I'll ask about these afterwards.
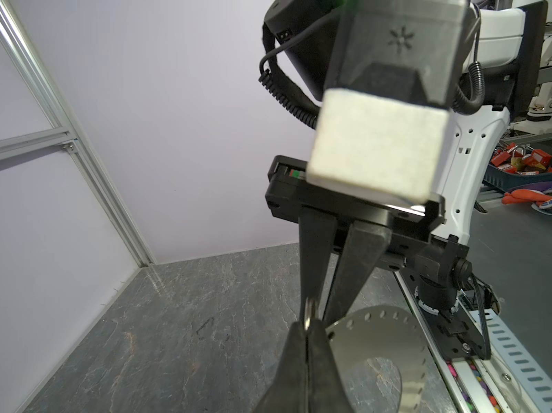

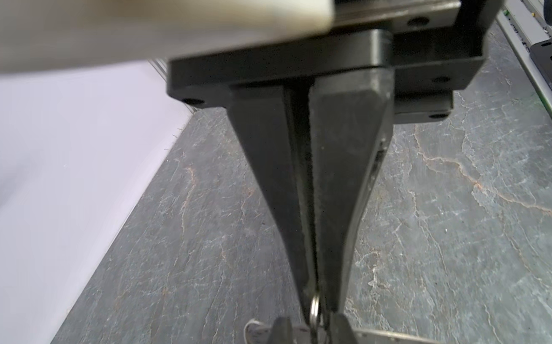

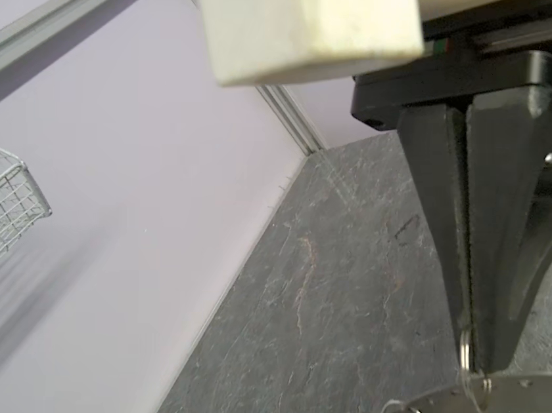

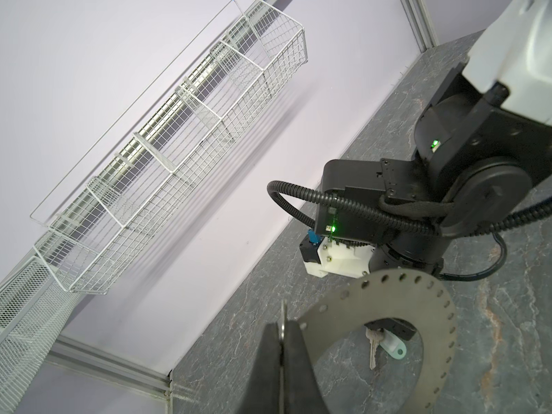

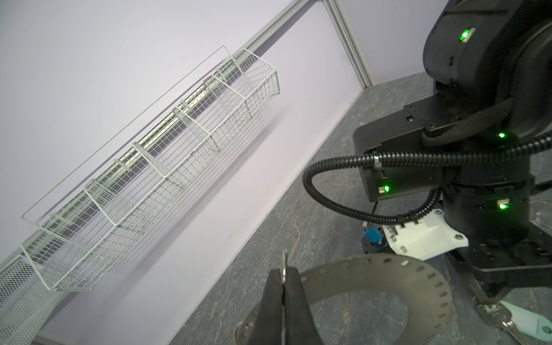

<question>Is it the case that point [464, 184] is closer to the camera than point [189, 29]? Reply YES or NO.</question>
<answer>YES.</answer>
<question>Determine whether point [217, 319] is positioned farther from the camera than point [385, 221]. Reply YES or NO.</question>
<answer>YES.</answer>
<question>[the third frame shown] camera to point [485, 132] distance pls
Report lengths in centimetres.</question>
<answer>~11.3 cm.</answer>
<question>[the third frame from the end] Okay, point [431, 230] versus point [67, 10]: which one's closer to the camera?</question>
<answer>Point [431, 230].</answer>
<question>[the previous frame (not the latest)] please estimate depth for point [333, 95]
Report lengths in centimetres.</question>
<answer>~64.9 cm.</answer>
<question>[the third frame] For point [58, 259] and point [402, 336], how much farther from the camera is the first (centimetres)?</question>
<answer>~18.8 cm.</answer>
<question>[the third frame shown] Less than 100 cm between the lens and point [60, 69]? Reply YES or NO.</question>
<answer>YES.</answer>
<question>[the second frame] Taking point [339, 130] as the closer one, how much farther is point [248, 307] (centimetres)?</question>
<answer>~26.1 cm.</answer>
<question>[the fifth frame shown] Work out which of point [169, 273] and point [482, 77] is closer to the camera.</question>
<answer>Point [482, 77].</answer>
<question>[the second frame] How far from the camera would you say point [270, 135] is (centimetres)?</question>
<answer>~8.4 cm.</answer>
